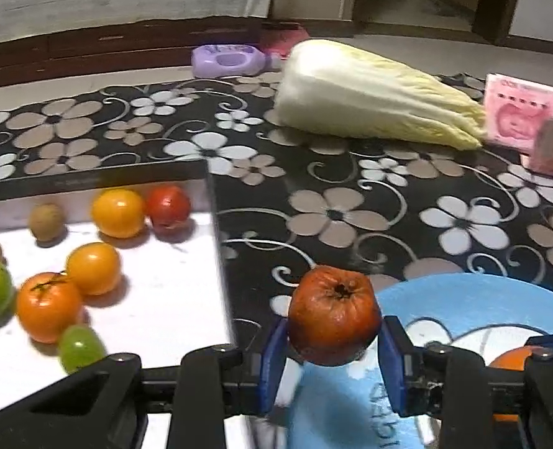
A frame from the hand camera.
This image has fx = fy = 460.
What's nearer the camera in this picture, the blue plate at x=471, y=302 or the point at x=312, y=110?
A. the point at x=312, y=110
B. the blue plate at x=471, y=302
B
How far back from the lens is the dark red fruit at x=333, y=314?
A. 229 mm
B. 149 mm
B
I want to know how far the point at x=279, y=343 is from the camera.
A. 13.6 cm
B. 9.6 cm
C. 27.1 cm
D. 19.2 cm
A
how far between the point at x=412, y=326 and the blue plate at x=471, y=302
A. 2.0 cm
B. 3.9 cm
B
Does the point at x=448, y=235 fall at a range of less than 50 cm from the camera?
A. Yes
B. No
A
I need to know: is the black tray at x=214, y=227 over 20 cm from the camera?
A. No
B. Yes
B
